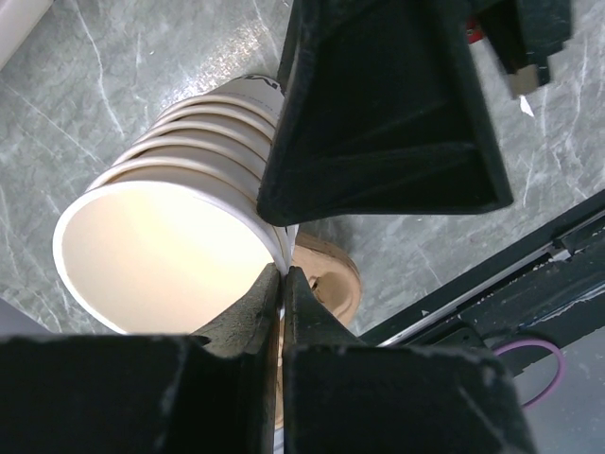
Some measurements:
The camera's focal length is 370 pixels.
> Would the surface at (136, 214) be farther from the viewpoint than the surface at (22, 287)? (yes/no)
no
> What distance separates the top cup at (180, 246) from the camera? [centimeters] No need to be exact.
~18 cm
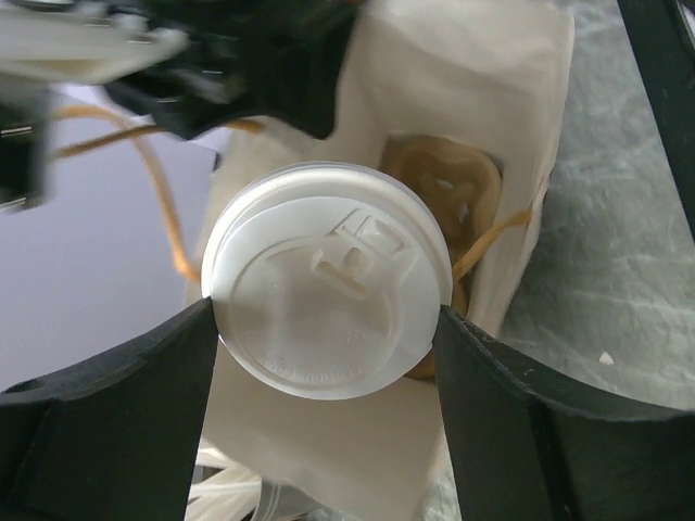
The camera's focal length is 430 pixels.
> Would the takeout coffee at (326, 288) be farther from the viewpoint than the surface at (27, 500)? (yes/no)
yes
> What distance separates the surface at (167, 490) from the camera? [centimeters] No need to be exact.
~10 cm
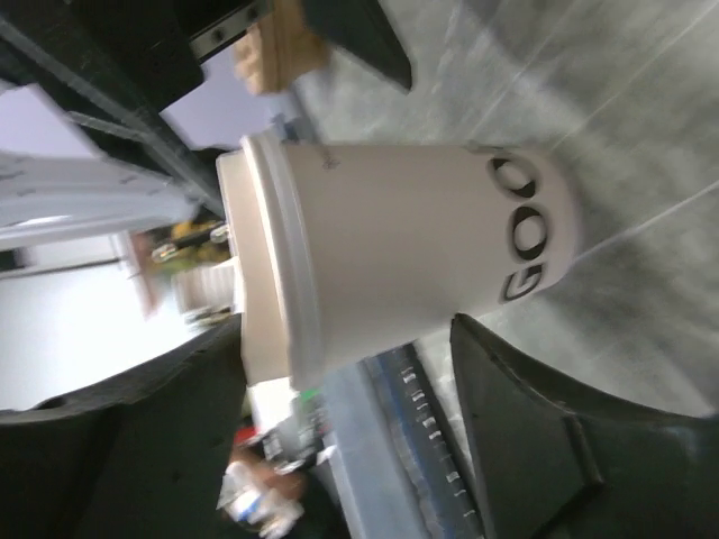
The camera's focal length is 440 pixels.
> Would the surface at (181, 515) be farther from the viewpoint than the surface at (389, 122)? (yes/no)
no
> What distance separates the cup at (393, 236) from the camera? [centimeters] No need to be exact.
~12 cm
